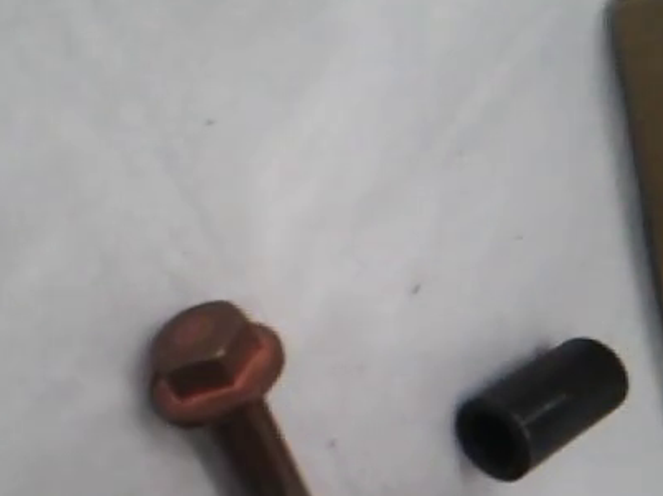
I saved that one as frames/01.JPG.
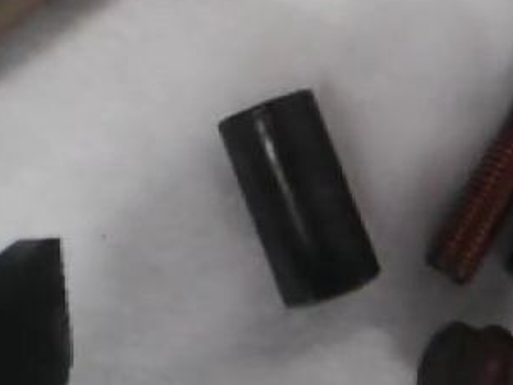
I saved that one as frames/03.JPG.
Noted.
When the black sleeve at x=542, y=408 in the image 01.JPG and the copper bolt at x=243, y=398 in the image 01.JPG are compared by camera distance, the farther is the black sleeve.
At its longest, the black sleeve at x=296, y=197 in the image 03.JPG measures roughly 31 mm.
